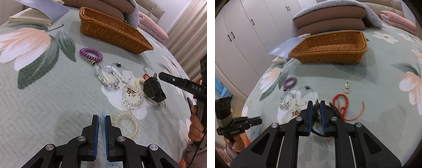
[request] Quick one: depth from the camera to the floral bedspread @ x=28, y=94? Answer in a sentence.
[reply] The distance from the camera to the floral bedspread @ x=28, y=94 is 0.120 meters.
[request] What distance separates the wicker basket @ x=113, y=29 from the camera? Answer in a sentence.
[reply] Along the camera's viewing axis, the wicker basket @ x=113, y=29 is 0.269 meters out.
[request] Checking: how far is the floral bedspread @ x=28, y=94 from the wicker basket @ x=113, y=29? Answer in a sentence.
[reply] The distance separating the floral bedspread @ x=28, y=94 and the wicker basket @ x=113, y=29 is roughly 0.261 meters.
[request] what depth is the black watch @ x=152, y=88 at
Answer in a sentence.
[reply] The depth of the black watch @ x=152, y=88 is 0.228 meters.
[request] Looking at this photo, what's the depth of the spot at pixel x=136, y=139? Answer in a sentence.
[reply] The distance from the camera to the spot at pixel x=136, y=139 comes out to 0.155 meters.
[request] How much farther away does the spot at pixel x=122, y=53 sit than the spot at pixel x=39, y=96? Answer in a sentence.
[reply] Relative to the spot at pixel x=39, y=96, the spot at pixel x=122, y=53 is further back by 0.201 meters.
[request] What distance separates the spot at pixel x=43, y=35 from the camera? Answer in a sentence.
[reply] In camera coordinates, the spot at pixel x=43, y=35 has a depth of 0.213 meters.
